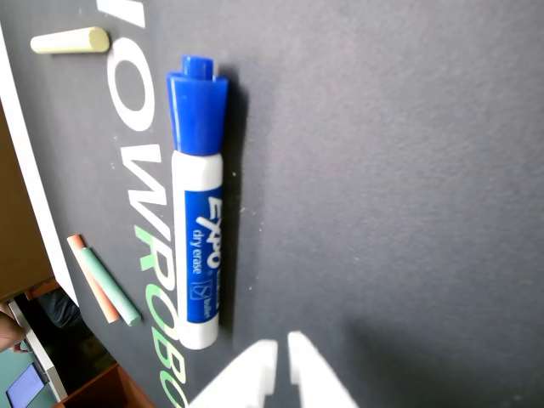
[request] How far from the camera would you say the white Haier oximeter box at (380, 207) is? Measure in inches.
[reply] I don't see any white Haier oximeter box in this image.
[request] From the camera, how far is point (262, 336)? Measure in inches.
[reply] I'd say 4.9 in.
[request] How far away does the marker at (202, 221) sit from the point where this was shot? Measure in inches.
[reply] That's 4.1 in.
